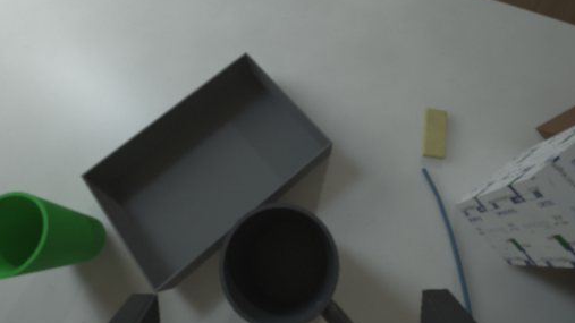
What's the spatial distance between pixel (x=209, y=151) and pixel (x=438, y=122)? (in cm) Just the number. 24.5
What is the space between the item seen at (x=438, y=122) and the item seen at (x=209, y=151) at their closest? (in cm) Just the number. 9.3
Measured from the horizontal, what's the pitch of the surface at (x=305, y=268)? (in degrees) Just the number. 0
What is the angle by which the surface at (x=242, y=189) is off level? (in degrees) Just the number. 0
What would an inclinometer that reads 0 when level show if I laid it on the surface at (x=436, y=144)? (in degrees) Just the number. 0
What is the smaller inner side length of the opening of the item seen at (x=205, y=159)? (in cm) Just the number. 13.1
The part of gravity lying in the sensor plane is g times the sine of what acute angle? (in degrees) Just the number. 16
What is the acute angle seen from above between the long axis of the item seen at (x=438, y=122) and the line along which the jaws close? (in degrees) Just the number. 79
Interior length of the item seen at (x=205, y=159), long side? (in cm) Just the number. 20.0
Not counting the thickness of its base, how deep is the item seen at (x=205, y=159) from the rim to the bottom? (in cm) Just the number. 3.9
